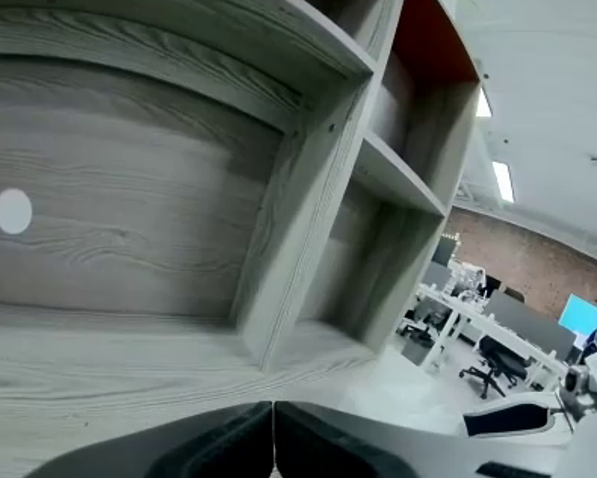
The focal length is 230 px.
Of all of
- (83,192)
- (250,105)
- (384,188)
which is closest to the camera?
(83,192)

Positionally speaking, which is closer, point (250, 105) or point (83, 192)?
point (83, 192)

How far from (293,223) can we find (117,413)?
24.1 cm

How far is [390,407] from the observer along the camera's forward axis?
24.1 centimetres

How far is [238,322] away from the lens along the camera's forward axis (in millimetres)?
299

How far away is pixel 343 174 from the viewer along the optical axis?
212 millimetres

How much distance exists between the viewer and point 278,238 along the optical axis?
0.263 meters

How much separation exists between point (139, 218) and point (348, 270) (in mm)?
371

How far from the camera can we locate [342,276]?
1.472 ft

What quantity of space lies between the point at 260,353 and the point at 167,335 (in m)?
0.117

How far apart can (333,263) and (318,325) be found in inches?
4.81

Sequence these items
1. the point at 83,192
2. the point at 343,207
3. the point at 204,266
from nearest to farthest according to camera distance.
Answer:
the point at 83,192, the point at 204,266, the point at 343,207

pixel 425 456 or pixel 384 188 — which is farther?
pixel 384 188

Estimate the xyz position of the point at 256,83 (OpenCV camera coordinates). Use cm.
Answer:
(-4.4, -18.4, 25.3)

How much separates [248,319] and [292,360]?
81mm

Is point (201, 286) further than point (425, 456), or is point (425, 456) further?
point (201, 286)

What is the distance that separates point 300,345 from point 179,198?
26.2cm

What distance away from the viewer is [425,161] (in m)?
0.407

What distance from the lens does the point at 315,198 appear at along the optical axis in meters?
0.228

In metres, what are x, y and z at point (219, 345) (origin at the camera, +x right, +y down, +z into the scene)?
(-0.096, 0.129, 0.246)

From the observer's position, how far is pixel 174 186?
0.806ft

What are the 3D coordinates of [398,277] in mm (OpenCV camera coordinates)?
(182, 64, 399)

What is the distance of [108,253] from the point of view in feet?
0.697
